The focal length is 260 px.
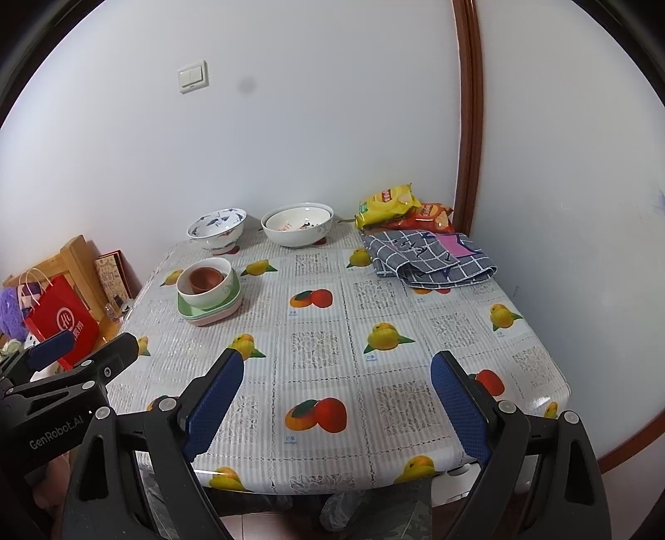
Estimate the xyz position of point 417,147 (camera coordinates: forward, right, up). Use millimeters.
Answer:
(679, 245, 417)

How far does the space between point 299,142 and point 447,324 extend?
604 mm

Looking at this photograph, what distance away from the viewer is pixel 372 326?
442mm

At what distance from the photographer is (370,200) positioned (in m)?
0.69

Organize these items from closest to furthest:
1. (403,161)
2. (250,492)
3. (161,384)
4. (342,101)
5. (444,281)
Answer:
(250,492), (161,384), (444,281), (342,101), (403,161)

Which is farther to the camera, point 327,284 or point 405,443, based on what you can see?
point 327,284

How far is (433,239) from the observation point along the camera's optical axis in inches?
22.82

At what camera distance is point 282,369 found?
0.38 metres

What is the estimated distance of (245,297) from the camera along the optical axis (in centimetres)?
51.8

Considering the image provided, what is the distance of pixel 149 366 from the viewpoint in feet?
1.21

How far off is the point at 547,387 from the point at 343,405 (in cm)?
34.1

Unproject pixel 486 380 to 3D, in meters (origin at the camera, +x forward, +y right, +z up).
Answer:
(0.329, 0.231, -0.151)

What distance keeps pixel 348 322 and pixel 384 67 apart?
0.69 metres

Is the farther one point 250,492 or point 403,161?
point 403,161

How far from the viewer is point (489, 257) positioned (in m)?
0.70

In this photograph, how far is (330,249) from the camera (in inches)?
25.18

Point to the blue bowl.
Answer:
[217,229]

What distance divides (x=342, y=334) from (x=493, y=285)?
362 millimetres
